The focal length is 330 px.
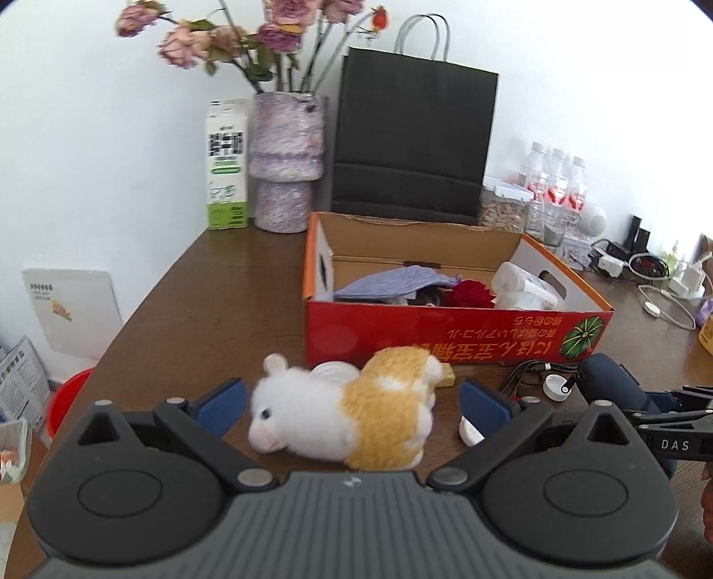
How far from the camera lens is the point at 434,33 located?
0.47m

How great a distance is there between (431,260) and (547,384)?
0.872 feet

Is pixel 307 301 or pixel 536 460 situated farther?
pixel 307 301

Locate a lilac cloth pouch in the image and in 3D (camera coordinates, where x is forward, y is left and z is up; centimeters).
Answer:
(383, 285), at (36.6, -3.3, 1.4)

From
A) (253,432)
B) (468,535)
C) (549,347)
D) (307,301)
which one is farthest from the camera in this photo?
(549,347)

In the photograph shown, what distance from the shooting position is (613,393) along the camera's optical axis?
0.19m

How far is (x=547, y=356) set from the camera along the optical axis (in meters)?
0.30

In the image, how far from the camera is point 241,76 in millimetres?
503

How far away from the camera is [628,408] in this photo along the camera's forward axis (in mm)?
181

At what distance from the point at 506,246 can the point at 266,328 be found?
1.249ft

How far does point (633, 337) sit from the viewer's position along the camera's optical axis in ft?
1.23

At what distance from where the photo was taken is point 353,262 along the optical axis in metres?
0.47

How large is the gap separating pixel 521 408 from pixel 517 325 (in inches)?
8.00

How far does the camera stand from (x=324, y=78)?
509 mm

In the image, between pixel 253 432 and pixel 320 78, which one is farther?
pixel 320 78

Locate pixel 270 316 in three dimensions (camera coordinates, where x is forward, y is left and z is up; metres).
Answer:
(0.348, 0.089, -0.019)

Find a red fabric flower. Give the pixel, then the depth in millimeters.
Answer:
(473, 294), 363 millimeters

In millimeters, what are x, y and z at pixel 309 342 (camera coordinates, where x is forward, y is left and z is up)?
(267, 36, -36)

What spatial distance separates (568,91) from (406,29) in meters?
0.38
